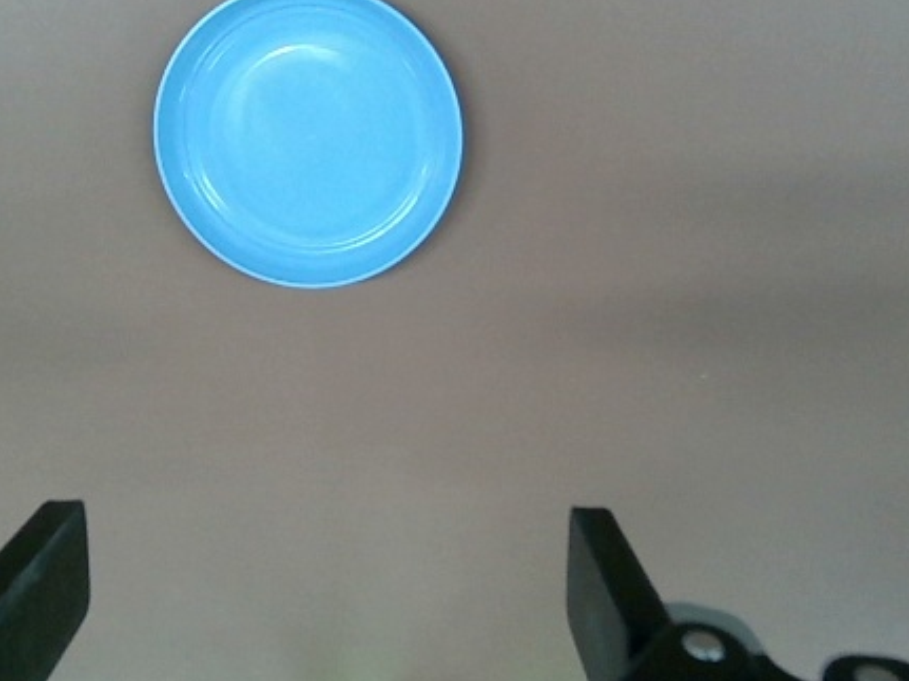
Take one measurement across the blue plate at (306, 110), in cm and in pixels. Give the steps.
Physical size ≈ 19.9 cm
Edges: (155, 134), (460, 134)
Size in pixels = 460 - 155 = 305 px
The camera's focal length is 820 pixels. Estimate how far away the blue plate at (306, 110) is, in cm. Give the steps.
Depth = focal length * physical size / size in pixels = 820 * 19.9 / 305 = 53.5 cm
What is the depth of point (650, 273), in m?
0.557
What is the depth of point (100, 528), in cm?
63.5
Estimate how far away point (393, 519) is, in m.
0.617
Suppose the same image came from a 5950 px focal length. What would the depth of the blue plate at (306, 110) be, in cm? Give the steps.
Depth = focal length * physical size / size in pixels = 5950 * 19.9 / 305 = 388.2 cm
